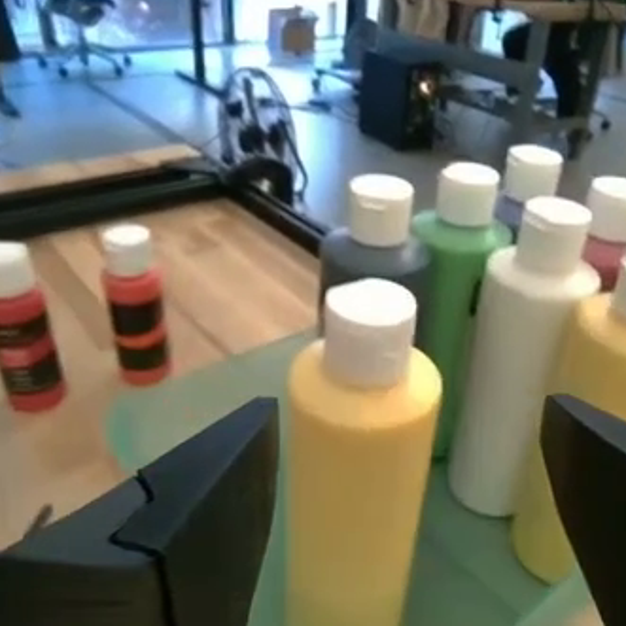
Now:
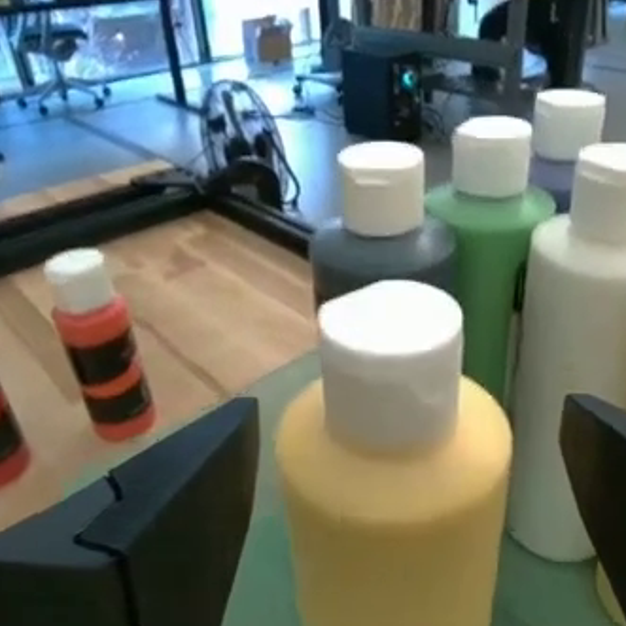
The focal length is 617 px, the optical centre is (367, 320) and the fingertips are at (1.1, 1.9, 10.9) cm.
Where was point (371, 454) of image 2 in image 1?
[349, 387]
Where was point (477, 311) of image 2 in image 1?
[440, 310]
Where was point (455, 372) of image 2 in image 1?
[408, 342]
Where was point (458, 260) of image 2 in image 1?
[431, 271]
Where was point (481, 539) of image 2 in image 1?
[413, 450]
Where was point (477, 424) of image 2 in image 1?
[420, 377]
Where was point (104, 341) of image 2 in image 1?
[142, 302]
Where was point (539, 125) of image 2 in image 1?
[508, 173]
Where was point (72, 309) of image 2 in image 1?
[119, 272]
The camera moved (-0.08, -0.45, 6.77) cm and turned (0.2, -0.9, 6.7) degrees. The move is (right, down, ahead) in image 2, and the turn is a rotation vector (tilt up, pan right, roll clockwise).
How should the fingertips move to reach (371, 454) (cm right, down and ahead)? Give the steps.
Match in image 1: (349, 387)
Lens distortion: small
Corrected for the turn = (349, 387) rotated by (-0.2, 0.9, -6.7) degrees = (367, 390)
Shift in y = 390 - 454 = -64 px
Pixels from centre = 390 - 320 = 70 px
Depth = (focal length * move down - pixels from centre * move ahead) / shift = (617 * (-0.45) - 70 * 6.77) / (-64) = (-277.65 - 473.9) / (-64) = -751.55 / (-64) = 11.7 cm
Right of the camera = (x - centre x) * depth / focal length = (371 - 367) * 11.7 / 617 = 0.1 cm
Down from the camera = (y - centre y) * depth / focal length = (454 - 320) * 11.7 / 617 = 2.5 cm
From the fingertips = (right, down, depth) - fingertips = (0.1, 2.5, 11.7) - (1.1, 1.9, 10.9) = (-1.0, 0.6, 0.8) cm
Between the fingers? maybe
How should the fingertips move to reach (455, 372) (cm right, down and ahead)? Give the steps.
Match in image 1: (408, 342)
Lens distortion: small
Corrected for the turn = (408, 342) rotated by (-0.2, 0.9, -6.7) degrees = (420, 339)
Shift in x = 420 - 455 = -35 px
Pixels from centre = 420 - 367 = 53 px
Depth = (focal length * move right - pixels from centre * move ahead) / shift = (617 * (-0.08) - 53 * 6.77) / (-35) = (-49.36 - 358.81) / (-35) = -408.17 / (-35) = 11.7 cm
Right of the camera = (x - centre x) * depth / focal length = (455 - 367) * 11.7 / 617 = 1.7 cm
Down from the camera = (y - centre y) * depth / focal length = (372 - 320) * 11.7 / 617 = 1.0 cm
From the fingertips = (right, down, depth) - fingertips = (1.7, 1.0, 11.7) - (1.1, 1.9, 10.9) = (0.6, -0.9, 0.8) cm
Between the fingers? maybe
